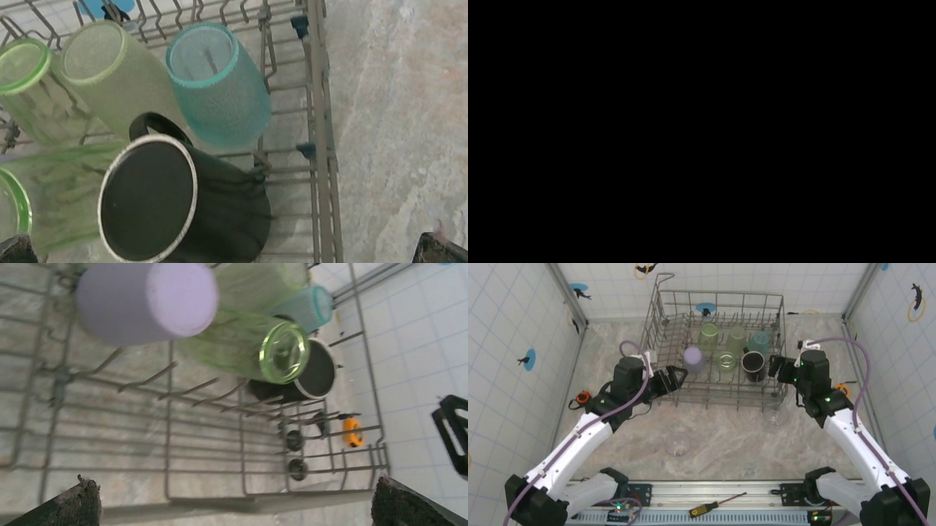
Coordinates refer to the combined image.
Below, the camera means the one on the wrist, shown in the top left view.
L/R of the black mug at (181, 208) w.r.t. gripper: Left.
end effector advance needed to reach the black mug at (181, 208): 10.3 cm.
